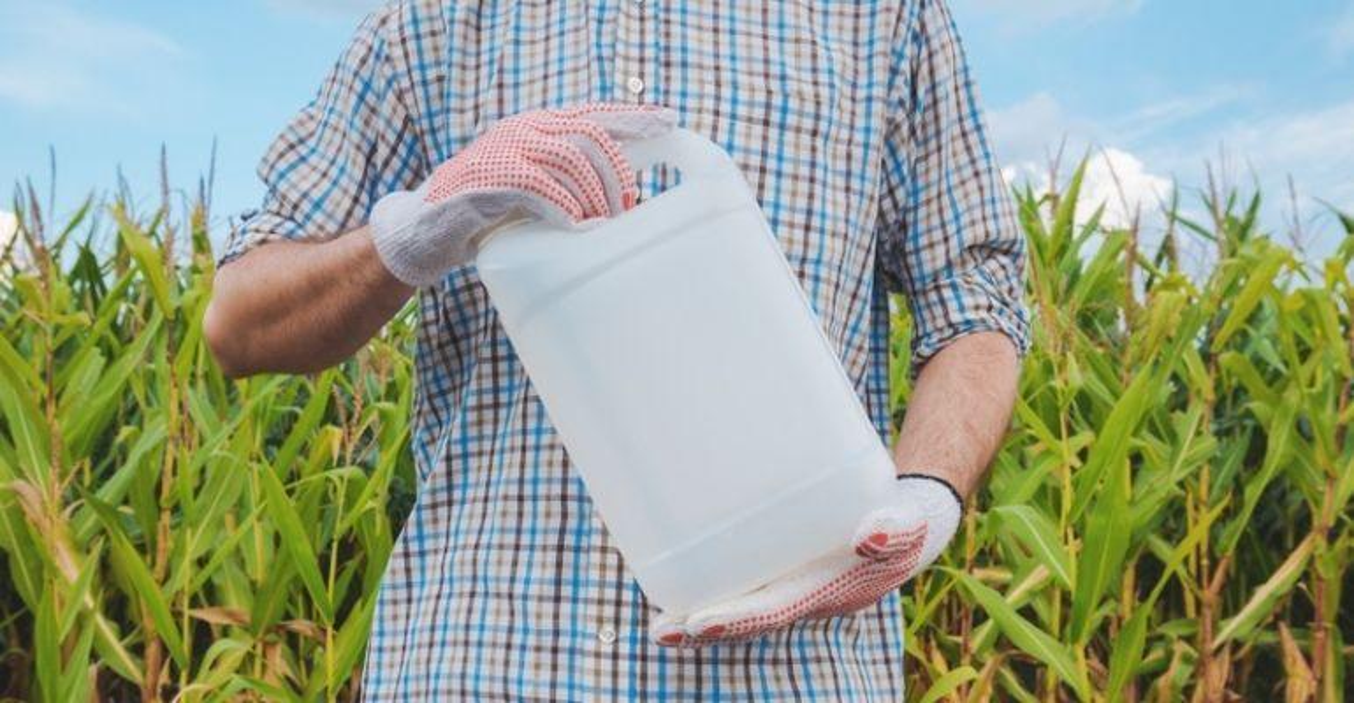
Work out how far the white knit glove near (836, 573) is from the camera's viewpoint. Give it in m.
1.54 m.
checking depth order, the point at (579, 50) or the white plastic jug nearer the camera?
The white plastic jug.
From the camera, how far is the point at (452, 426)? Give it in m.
1.83 m.
